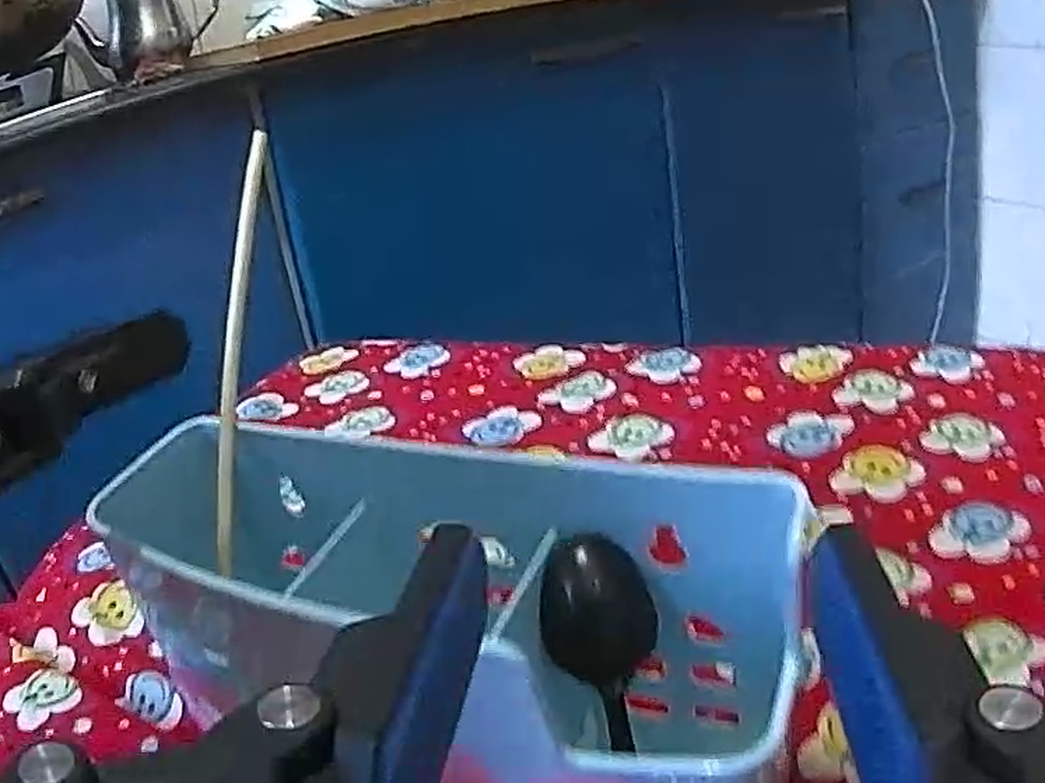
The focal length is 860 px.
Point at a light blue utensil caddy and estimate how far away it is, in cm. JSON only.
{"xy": [333, 515], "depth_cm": 24.5}
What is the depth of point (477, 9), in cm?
77.1
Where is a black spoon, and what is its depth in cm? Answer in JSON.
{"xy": [598, 610], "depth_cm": 20.7}
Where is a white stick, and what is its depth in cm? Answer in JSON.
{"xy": [224, 515], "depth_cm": 23.1}
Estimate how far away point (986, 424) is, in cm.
39.0
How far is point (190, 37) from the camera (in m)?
0.97
